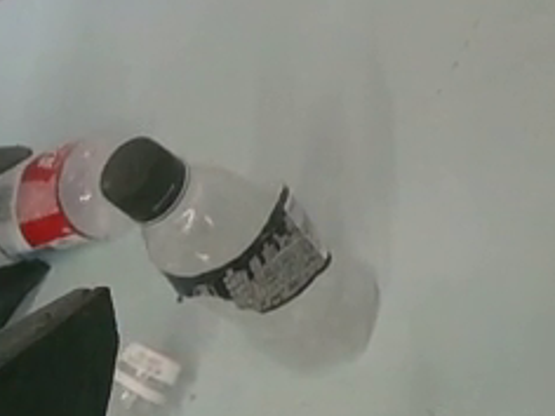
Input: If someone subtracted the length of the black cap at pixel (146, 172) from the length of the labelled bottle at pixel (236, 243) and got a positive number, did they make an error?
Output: no
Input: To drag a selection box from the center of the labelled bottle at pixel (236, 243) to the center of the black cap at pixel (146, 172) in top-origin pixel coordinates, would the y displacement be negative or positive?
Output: negative
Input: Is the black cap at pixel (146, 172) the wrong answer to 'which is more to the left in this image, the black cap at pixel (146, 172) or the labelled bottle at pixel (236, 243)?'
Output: no
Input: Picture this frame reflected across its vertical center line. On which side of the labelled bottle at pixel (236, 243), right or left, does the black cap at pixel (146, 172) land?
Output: right
